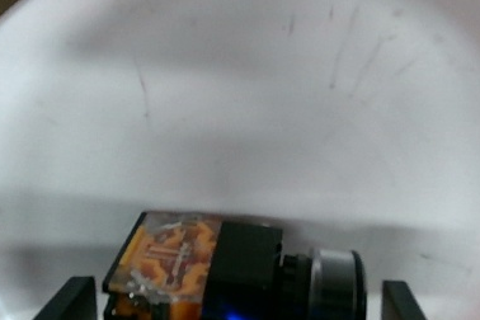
Out of the pale pink plate at <249, 61> and the orange switch at <211, 295>, which is closer to the end effector? orange switch
